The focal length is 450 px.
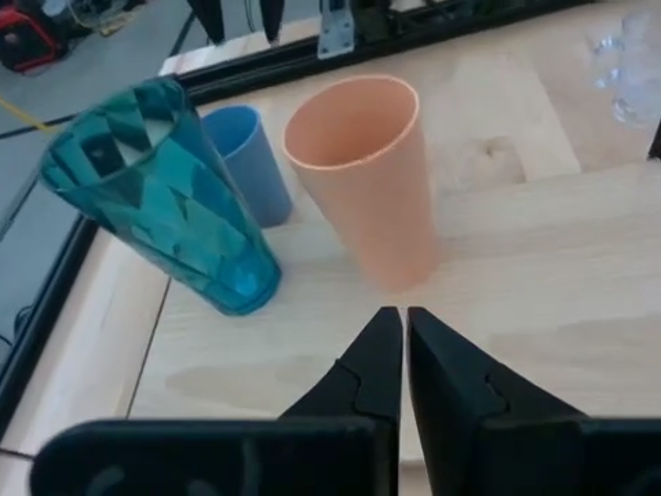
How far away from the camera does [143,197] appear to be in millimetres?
240

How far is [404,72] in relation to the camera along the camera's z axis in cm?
55.9

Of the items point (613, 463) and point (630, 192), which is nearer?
point (613, 463)

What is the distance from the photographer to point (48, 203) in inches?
94.81

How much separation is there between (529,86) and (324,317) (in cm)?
34.6

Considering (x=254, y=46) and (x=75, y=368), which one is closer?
(x=75, y=368)

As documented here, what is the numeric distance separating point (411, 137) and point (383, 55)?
427 mm

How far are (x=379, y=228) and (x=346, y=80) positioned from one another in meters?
0.089

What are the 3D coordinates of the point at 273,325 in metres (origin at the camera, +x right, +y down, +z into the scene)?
(-0.042, 0.058, 0.335)

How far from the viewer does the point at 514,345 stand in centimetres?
26.5

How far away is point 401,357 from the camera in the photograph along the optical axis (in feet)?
0.253

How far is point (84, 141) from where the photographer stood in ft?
0.916

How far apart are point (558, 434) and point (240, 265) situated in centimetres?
28.7

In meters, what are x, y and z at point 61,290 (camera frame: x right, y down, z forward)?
(-0.289, 0.045, 0.499)

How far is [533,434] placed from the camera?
0.043 metres

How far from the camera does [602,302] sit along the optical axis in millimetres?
262

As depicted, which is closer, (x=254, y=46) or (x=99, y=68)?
(x=254, y=46)

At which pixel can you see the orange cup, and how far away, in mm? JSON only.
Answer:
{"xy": [366, 171], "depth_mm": 217}
